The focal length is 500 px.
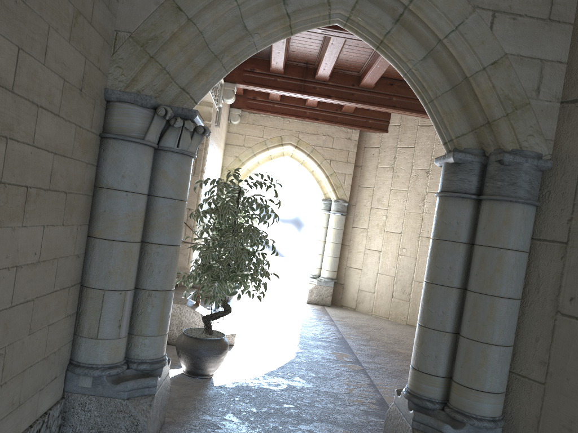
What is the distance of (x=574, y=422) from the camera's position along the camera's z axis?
2246 mm

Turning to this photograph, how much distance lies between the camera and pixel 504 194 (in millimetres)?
2394

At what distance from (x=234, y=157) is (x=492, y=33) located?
6.02 metres

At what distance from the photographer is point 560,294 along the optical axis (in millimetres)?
2362

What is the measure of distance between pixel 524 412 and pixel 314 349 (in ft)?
9.45

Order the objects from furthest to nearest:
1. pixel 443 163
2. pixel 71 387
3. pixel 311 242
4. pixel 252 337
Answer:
pixel 311 242, pixel 252 337, pixel 443 163, pixel 71 387

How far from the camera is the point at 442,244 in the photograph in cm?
258

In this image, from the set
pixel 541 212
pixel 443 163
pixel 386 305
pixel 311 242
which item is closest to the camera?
pixel 541 212

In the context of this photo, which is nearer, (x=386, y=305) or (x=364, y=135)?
(x=386, y=305)

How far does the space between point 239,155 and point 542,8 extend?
6.06 metres

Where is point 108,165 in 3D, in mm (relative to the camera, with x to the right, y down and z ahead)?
(-824, -339, 2279)

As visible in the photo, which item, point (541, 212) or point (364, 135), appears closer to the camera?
point (541, 212)

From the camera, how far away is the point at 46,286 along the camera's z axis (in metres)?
1.95

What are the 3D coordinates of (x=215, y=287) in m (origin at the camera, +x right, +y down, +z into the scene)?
(-0.52, 0.34, 3.57)

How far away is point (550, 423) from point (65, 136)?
8.09 ft

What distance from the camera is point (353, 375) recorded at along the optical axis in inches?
176

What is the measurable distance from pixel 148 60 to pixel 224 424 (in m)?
2.08

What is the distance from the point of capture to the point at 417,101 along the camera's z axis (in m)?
6.57

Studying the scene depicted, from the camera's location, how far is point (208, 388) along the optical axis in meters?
3.57

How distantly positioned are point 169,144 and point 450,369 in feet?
5.95

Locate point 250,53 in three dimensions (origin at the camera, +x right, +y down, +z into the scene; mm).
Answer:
(-197, -946, 2541)

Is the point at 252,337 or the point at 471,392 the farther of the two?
the point at 252,337

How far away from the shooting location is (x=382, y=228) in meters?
7.98
